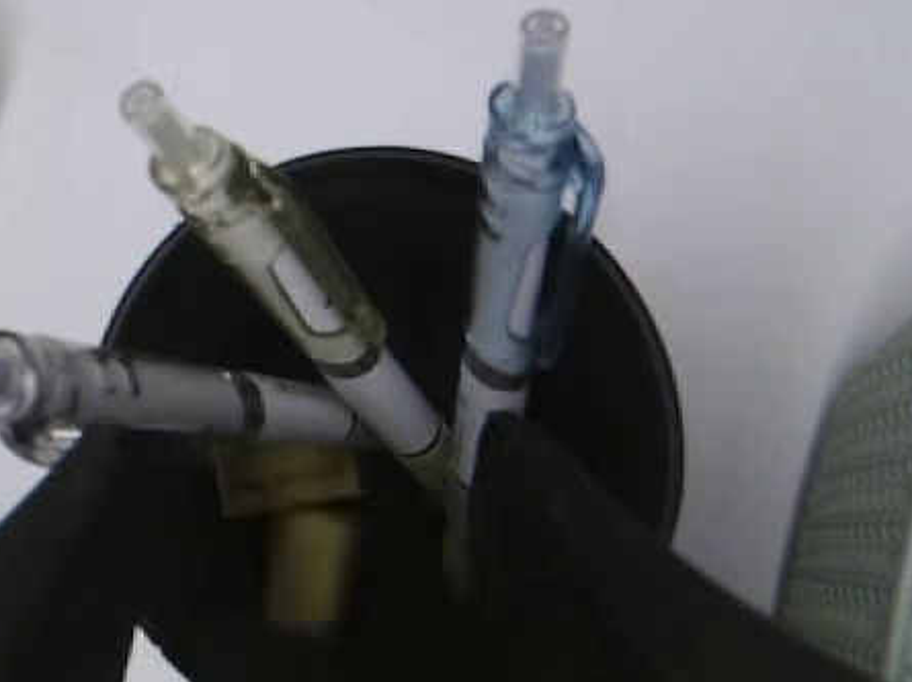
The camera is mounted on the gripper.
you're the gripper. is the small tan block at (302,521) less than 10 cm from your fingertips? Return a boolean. True
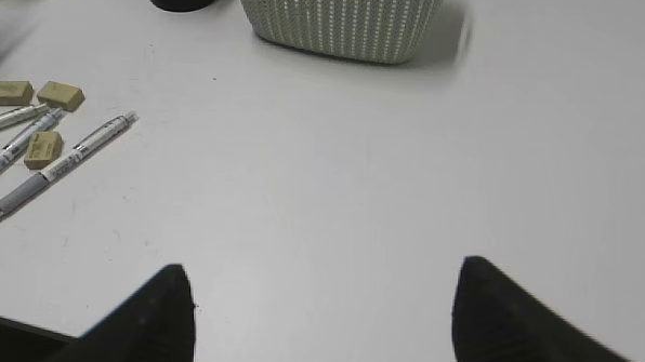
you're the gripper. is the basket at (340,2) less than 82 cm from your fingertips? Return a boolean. True
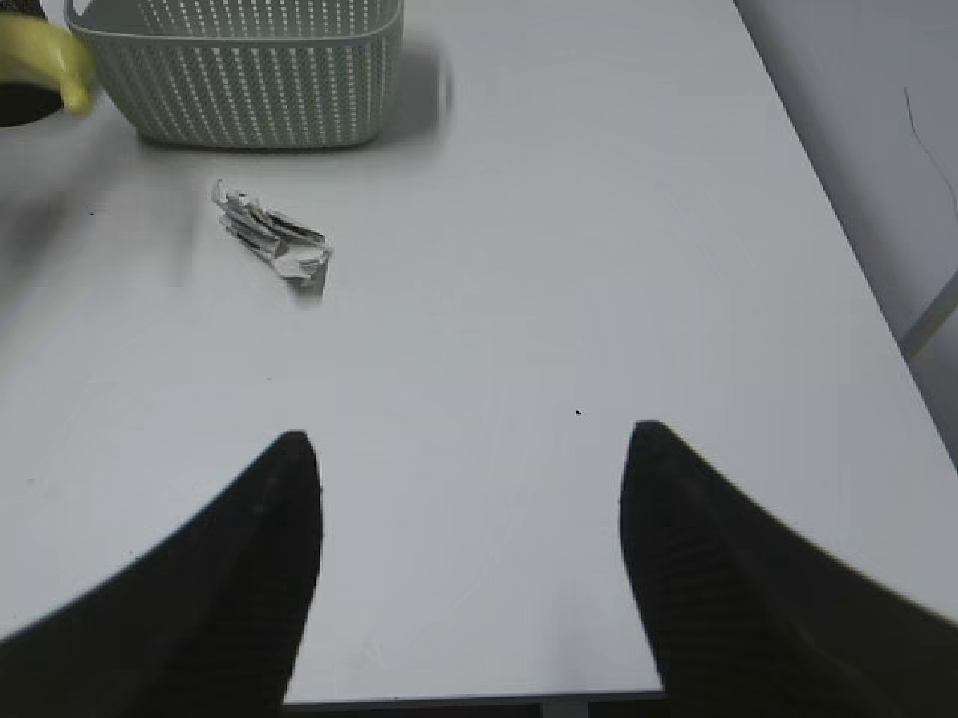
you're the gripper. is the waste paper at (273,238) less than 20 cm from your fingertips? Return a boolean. False
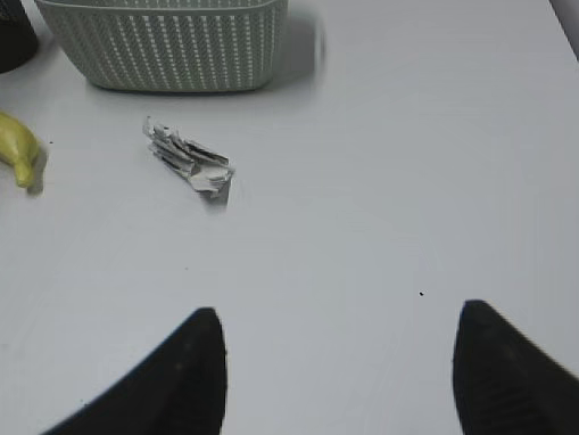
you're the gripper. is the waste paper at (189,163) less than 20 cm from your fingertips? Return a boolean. False
